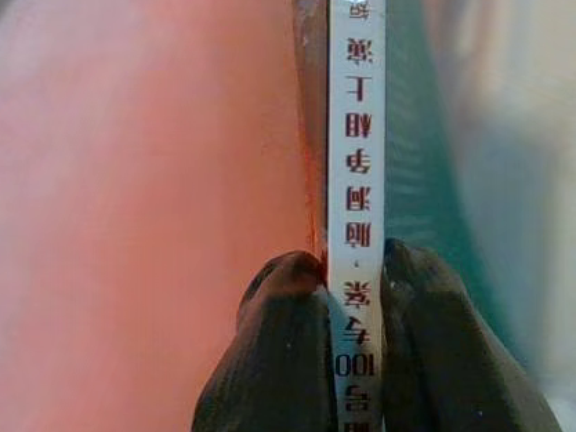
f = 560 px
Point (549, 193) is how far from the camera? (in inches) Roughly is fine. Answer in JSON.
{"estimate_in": 9}

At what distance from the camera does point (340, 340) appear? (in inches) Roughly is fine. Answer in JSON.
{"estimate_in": 3}

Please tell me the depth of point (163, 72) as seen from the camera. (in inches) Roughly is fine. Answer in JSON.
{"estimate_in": 7}

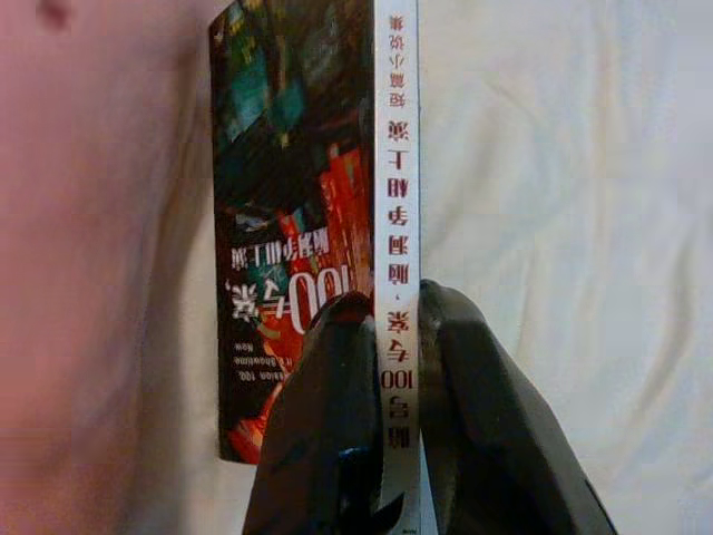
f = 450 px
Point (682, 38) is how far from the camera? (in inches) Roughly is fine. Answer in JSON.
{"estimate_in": 10}

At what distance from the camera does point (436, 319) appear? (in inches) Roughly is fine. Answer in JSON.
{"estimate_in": 3}

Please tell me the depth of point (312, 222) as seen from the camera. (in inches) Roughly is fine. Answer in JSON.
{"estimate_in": 6}

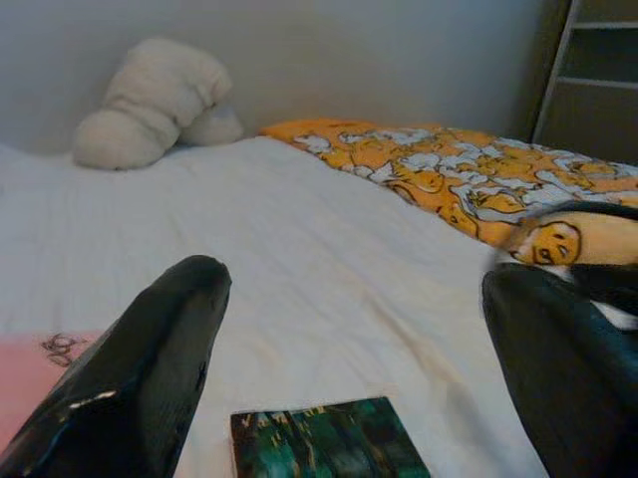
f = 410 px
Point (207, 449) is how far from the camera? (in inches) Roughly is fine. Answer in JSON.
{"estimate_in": 12}

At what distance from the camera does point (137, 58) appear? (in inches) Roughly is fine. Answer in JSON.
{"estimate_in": 38}

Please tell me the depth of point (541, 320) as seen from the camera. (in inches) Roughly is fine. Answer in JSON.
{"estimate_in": 3}

